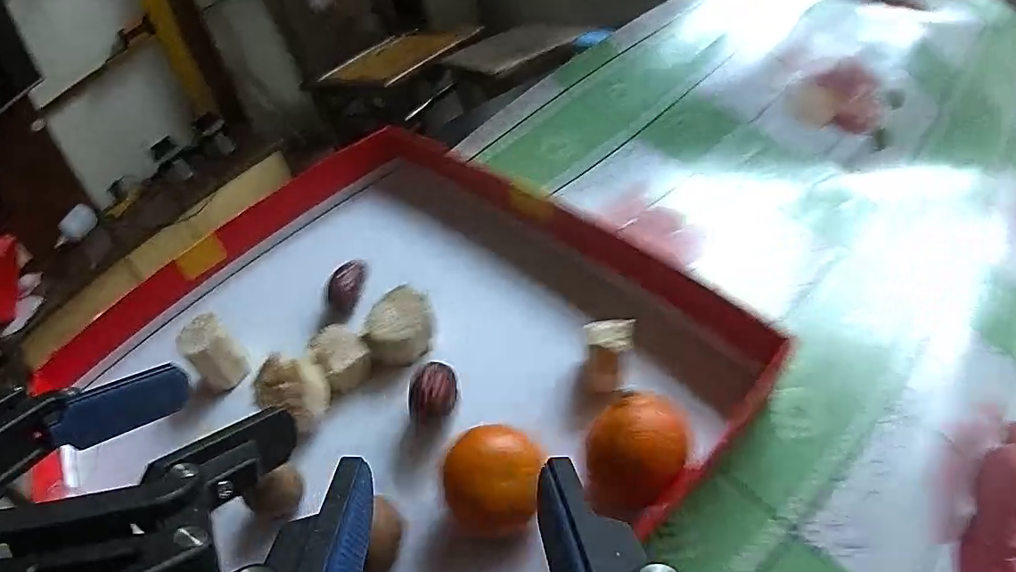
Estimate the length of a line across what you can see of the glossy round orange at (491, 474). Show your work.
Real span ≈ 3.3 cm
Edges: (481, 536), (499, 425)
Span in pixels = √((499 - 481)² + (536 - 425)²) = 112 px
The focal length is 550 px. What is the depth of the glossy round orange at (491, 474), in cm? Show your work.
Depth = focal length · real span / span in pixels = 550 · 3.3 / 112 = 16.2 cm
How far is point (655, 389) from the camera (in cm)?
18.7
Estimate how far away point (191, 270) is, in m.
0.289
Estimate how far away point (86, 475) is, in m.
0.223
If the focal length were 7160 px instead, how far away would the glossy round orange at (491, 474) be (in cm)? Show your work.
Depth = focal length · real span / span in pixels = 7160 · 3.3 / 112 = 211.0 cm
